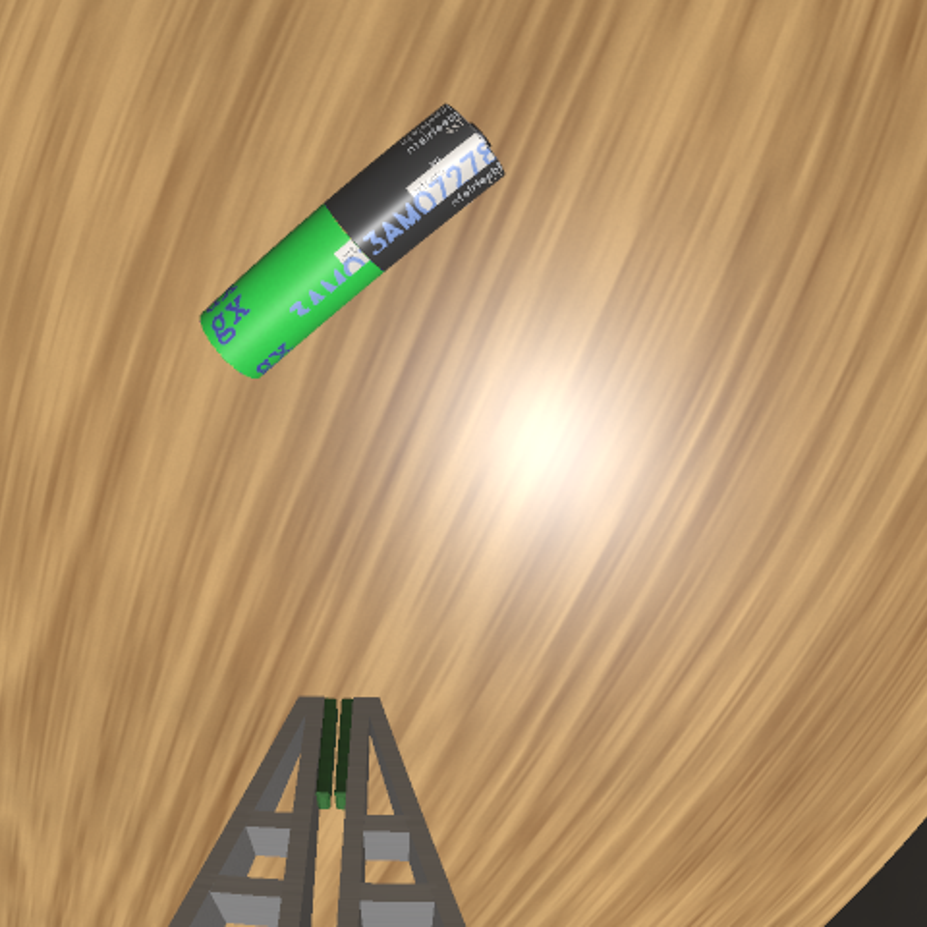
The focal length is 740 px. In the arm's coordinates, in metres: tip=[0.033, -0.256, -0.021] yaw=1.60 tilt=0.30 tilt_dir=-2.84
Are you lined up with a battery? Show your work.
Battery: pixel (350, 240)
Going straight down, the gripper lands at: (380, 557)
Gap right in the image ≈ -0.003 m
Gap up in the image ≈ 0.071 m
Image right, in the arm's axes = (cos(yaw), sin(yaw)) = (cos(1.60), sin(1.60)) = (-0.029, 1.000)
Image up, in the arm's axes = (-sin(yaw), cos(yaw)) = (-1.000, -0.029)
Move = gap right * image right + gap up * image up = -0.003 * (-0.029, 1.000) + 0.071 * (-1.000, -0.029) = (-0.071, -0.005) m
New position = tip + move = (0.033, -0.256) + (-0.071, -0.005) = (-0.038, -0.261) m
Distance to move = sqrt((-0.071)^2 + (-0.005)^2) = 0.071 m
Lined up (within 0.02 m)? 0.071 >= 0.02, so no
